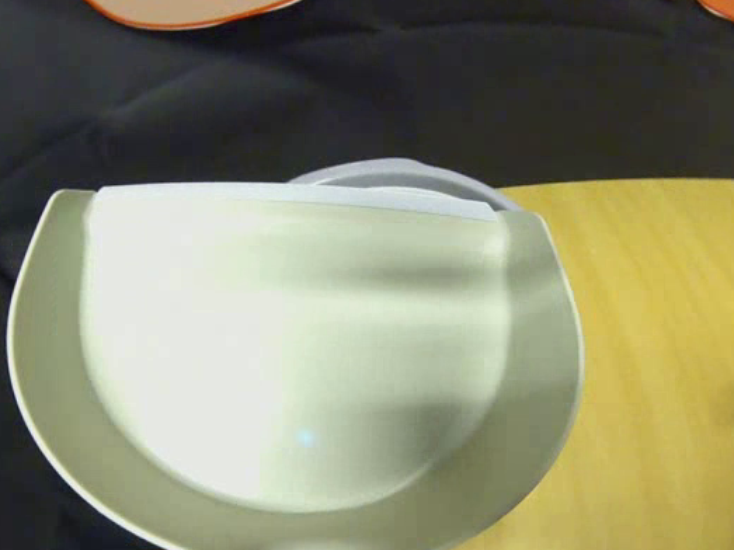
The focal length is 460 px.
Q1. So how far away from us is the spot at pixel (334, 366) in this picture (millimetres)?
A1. around 153 mm

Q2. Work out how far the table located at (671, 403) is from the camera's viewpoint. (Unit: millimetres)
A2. around 275 mm

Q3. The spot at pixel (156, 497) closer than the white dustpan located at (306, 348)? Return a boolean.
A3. true

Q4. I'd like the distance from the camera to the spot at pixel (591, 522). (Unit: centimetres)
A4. around 23.1 cm

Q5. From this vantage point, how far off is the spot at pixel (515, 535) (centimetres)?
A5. around 23.5 cm

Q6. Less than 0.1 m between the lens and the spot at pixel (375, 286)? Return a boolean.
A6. false

